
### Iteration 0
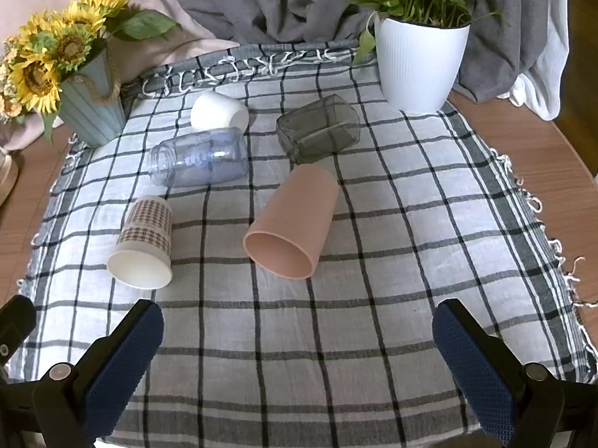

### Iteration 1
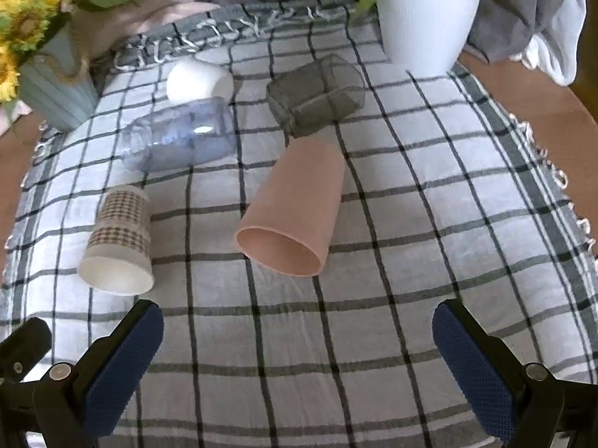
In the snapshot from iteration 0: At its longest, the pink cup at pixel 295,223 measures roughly 0.122 m.
